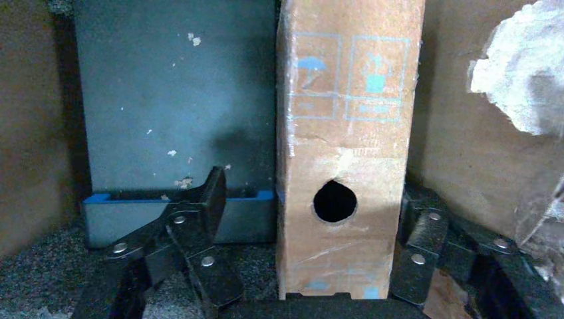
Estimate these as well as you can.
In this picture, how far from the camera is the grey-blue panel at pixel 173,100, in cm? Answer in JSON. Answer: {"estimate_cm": 20.9}
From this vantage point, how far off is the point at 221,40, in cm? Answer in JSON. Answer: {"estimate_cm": 20.3}
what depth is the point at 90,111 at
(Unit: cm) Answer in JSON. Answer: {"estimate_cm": 20.5}
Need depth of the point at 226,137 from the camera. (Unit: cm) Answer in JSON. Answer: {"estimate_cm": 21.8}
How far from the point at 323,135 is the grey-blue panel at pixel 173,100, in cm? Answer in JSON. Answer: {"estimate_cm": 14.3}
